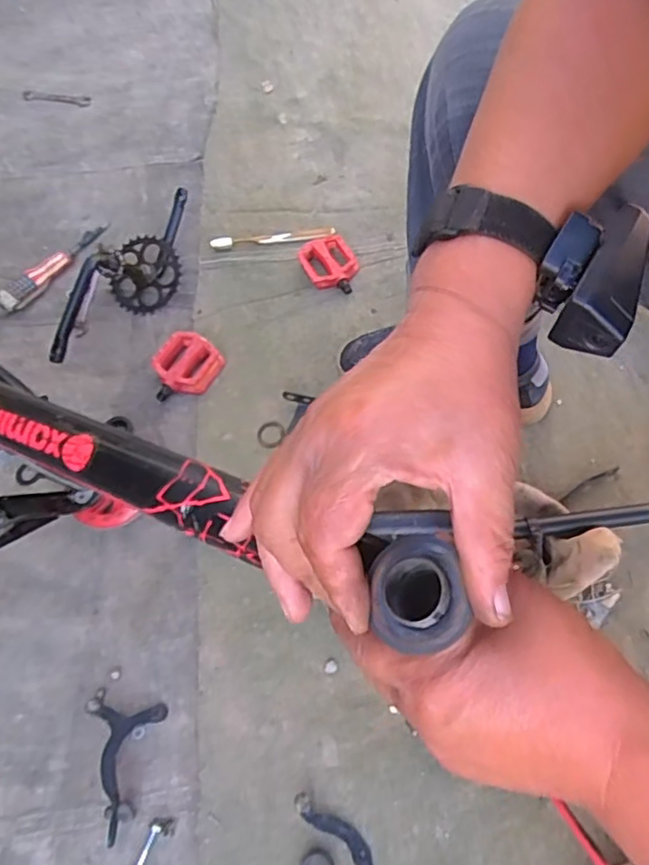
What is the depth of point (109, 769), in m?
0.575
